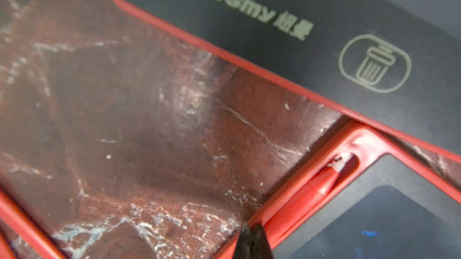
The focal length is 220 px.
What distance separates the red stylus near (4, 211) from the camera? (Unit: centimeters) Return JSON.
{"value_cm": 10.0}

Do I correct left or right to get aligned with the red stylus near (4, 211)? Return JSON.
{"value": "left"}

